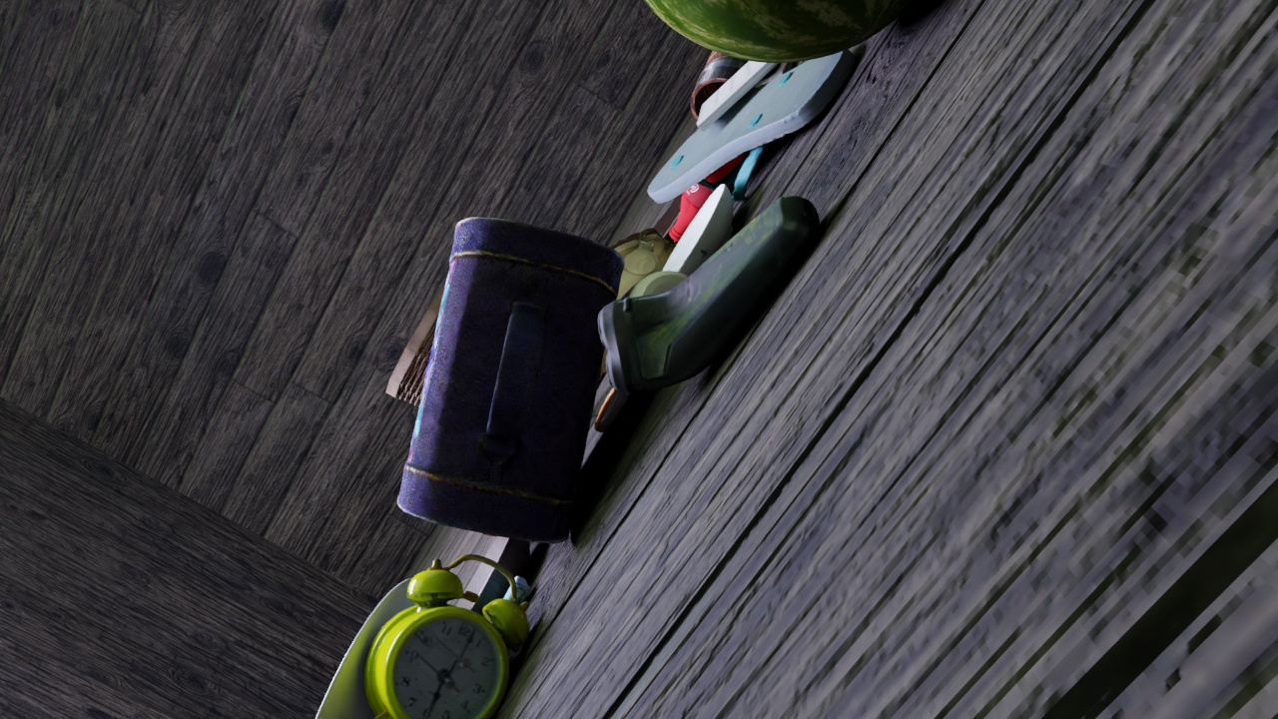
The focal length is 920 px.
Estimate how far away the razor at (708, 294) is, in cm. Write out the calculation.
Edges: (606, 357), (819, 223)
Real size across the view: about 13.6 cm
Apparent size = sqrt((819 - 606)^2 + (357 - 223)^2) = 252 px
Depth = focal length * real size / apparent size = 920 * 13.6 / 252 = 49.7 cm
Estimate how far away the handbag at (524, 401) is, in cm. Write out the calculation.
Edges: (538, 226), (475, 532)
Real size across the view: about 22.8 cm
Apparent size = sqrt((538 - 475)^2 + (532 - 226)^2) = 312 px
Depth = focal length * real size / apparent size = 920 * 22.8 / 312 = 67.2 cm
